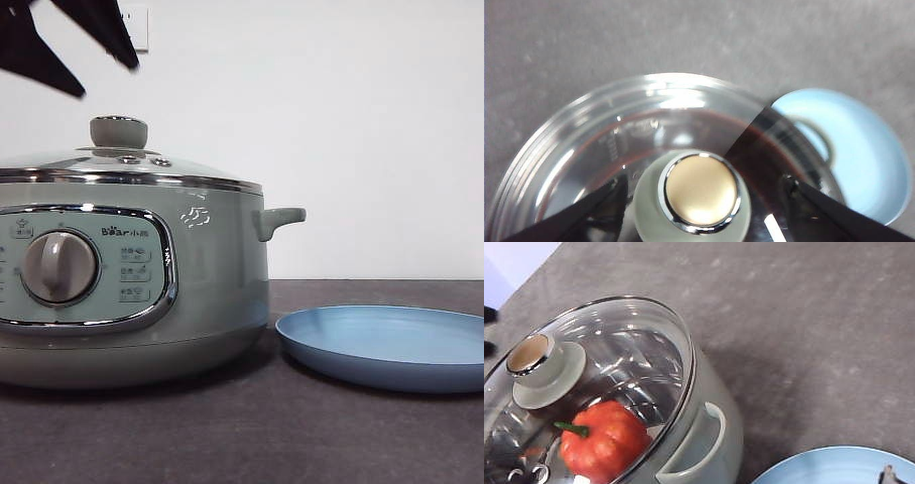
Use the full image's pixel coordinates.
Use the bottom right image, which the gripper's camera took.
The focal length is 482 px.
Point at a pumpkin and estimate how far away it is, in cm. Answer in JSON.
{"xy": [603, 440], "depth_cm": 42.2}
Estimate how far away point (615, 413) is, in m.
0.441
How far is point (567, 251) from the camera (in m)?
0.969
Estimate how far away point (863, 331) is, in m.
0.524
